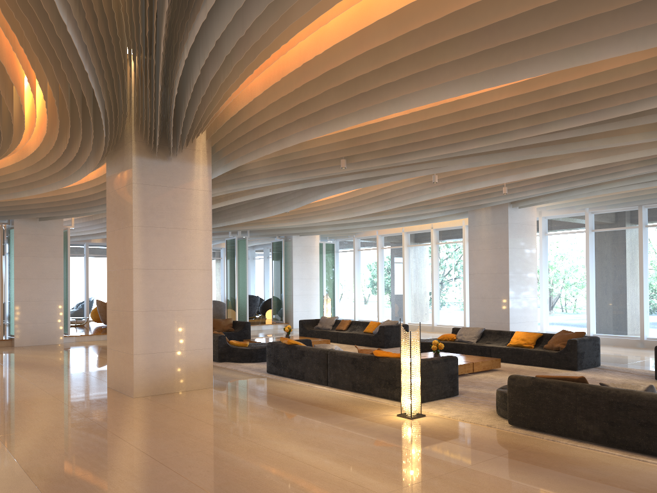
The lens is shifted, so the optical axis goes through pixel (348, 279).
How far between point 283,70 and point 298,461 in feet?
13.6

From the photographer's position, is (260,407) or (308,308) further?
(308,308)

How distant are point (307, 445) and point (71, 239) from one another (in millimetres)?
20391

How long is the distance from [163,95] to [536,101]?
459 centimetres

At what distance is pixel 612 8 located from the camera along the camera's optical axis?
430cm

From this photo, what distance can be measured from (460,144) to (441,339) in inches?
231

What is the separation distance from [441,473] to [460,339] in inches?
317

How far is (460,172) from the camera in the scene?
11028 mm

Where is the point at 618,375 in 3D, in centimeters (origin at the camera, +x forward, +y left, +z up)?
(974, -463, -165)

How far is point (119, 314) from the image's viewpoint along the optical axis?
8.74 m

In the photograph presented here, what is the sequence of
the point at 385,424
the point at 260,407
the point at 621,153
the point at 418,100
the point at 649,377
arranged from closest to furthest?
the point at 418,100
the point at 385,424
the point at 260,407
the point at 621,153
the point at 649,377

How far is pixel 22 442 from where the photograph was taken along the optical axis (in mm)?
5926

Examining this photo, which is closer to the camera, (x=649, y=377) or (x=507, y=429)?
(x=507, y=429)

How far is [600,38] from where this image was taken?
4854 mm

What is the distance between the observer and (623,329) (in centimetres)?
1458

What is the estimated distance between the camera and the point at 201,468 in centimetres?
503

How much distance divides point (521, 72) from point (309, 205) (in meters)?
11.3

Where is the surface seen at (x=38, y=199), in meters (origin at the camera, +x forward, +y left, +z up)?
(14.31, 7.78, 2.00)

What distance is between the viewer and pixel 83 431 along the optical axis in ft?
20.9

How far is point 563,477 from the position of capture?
4.69 m

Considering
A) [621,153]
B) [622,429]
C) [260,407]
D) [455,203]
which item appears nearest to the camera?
[622,429]

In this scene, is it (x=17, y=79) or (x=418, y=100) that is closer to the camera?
(x=418, y=100)

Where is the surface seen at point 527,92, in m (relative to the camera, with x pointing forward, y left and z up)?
(6.82, -2.14, 2.24)
